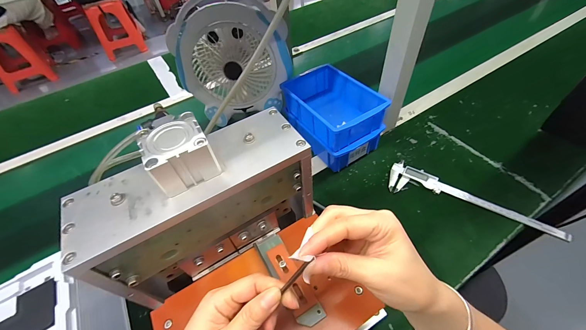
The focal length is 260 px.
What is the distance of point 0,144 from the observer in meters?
0.721

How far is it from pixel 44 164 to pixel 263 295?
0.847 meters

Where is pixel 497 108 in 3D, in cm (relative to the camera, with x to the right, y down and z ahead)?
(48.1, -13.2, 60.0)

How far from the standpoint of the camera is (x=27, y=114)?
2.439ft

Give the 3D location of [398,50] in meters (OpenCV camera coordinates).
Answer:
(0.186, -0.201, 0.451)

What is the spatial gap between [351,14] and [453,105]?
0.565 m

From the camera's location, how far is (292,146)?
0.846 feet

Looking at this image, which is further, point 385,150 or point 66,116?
point 66,116

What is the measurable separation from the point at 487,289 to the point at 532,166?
72.6 cm

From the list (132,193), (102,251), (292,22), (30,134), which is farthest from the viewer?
(292,22)

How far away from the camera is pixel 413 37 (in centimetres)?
42.7

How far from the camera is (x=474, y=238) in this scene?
42.2 cm

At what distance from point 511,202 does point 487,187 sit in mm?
43

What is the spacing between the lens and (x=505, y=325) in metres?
1.485

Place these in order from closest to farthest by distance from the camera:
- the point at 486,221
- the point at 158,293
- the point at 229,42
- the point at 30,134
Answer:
the point at 158,293 < the point at 486,221 < the point at 229,42 < the point at 30,134

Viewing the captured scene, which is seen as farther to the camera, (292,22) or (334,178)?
(292,22)

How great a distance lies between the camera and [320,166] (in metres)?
0.545

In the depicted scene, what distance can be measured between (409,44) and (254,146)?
34.8cm

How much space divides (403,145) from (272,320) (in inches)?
18.53

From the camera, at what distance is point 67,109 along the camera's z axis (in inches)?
31.32

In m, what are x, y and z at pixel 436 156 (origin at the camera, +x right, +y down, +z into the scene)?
(0.303, -0.018, 0.540)

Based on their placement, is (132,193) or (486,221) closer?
(132,193)

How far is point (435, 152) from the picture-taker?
54.5 centimetres
